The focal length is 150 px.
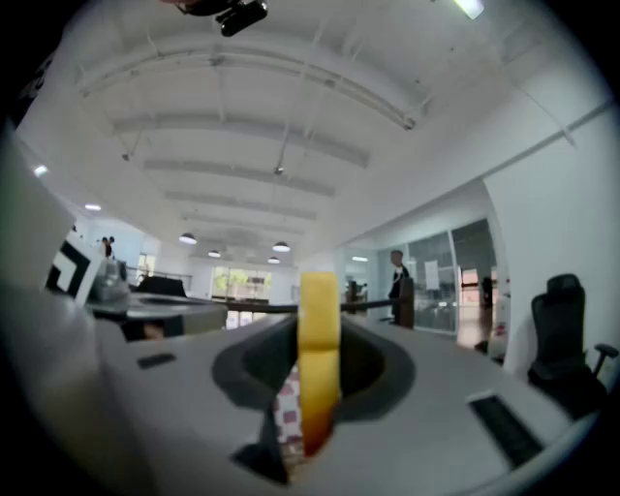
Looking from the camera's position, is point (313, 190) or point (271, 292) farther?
point (271, 292)

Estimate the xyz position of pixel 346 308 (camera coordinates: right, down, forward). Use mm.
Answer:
(319, 619, 1331)

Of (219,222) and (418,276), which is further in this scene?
(219,222)

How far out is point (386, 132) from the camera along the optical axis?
6.595 feet

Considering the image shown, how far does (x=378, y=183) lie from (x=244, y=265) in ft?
24.182

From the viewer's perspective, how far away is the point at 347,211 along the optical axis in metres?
3.393

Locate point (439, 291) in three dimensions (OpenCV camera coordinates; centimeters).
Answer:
(294.3, 108.1, 269.8)

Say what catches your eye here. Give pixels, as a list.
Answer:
- bread (318, 333)

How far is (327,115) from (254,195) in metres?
3.265

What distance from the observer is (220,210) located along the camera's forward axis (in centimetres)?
495.7

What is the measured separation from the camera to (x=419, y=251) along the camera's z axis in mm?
3359

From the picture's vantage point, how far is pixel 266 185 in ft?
12.552

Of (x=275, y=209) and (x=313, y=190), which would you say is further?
(x=275, y=209)

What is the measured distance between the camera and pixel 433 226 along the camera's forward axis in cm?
295.7

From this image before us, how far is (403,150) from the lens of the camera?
6.030ft

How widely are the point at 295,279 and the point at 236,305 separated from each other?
23.447 feet

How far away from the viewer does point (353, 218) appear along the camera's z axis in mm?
3125

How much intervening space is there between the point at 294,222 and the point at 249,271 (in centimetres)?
389.1
